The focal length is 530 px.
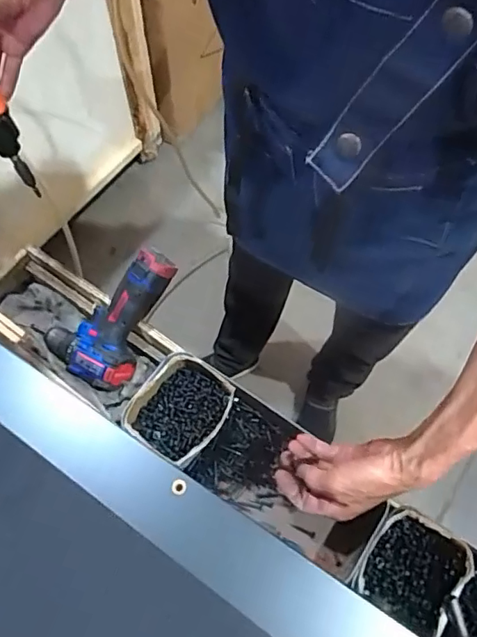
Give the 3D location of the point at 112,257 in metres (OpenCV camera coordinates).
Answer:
(-0.347, -0.167, 1.460)

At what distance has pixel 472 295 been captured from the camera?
1.270 m

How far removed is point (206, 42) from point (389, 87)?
133.0 centimetres

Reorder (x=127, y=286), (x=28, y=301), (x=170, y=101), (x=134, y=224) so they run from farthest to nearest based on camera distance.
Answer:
(x=134, y=224), (x=170, y=101), (x=28, y=301), (x=127, y=286)

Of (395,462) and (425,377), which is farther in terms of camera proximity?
(425,377)

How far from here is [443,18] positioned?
0.230 m

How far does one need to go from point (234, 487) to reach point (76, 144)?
0.926m

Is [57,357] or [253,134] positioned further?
[57,357]

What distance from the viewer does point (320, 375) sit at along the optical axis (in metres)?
1.152

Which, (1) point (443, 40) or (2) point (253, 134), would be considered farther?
(2) point (253, 134)

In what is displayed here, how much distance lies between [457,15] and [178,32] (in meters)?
1.253

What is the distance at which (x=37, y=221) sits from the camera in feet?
4.001

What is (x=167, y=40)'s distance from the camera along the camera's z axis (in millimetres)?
1299

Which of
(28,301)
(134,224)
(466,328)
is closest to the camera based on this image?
(28,301)

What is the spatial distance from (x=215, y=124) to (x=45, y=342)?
1034 mm

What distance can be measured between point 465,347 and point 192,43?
102.0 centimetres

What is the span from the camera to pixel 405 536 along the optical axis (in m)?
0.608

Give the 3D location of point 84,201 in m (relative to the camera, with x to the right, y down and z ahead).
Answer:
(-0.403, -0.306, 1.390)

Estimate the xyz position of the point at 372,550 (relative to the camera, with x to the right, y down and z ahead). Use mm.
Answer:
(148, 256, 593)

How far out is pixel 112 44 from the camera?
123.3 cm

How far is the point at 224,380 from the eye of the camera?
65.8 centimetres

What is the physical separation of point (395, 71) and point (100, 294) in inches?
22.56

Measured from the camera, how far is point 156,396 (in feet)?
2.234
